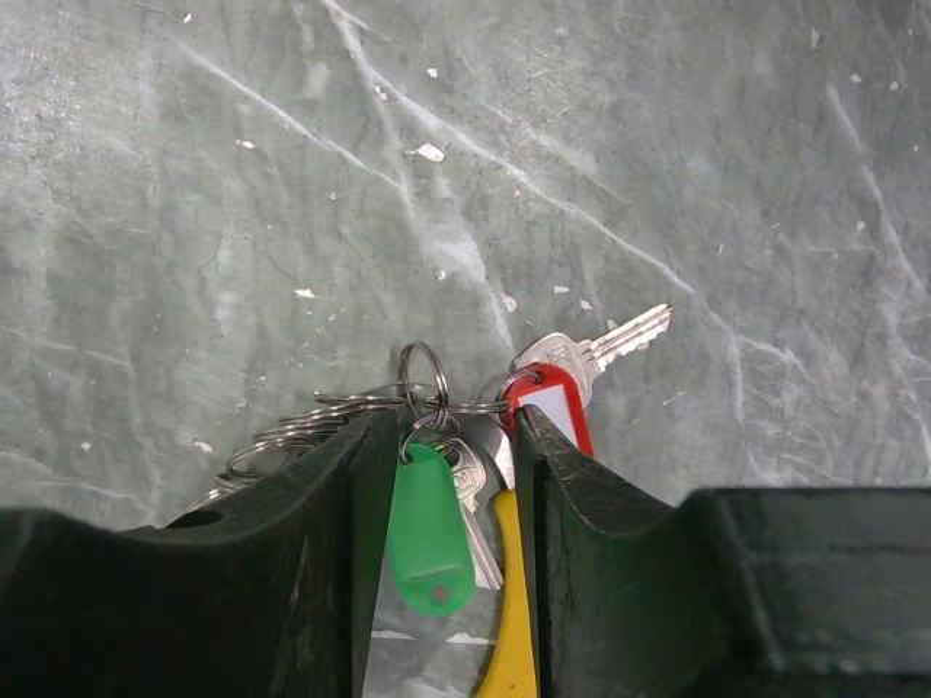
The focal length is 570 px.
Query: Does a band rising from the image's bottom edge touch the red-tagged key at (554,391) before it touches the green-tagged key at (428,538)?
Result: no
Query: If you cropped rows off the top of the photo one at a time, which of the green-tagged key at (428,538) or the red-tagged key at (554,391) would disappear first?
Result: the red-tagged key
